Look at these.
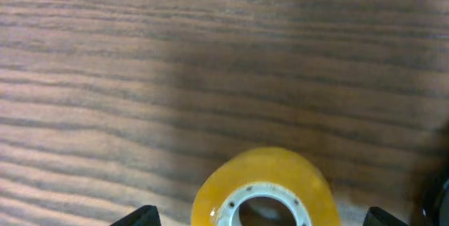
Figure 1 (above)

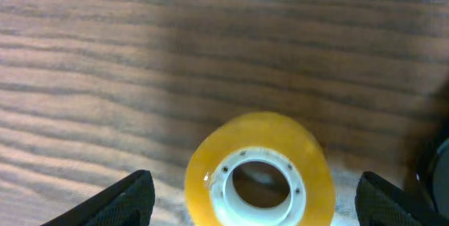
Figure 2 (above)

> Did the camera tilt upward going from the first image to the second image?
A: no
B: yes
A: no
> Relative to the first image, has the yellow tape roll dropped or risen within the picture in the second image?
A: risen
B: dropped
A: risen
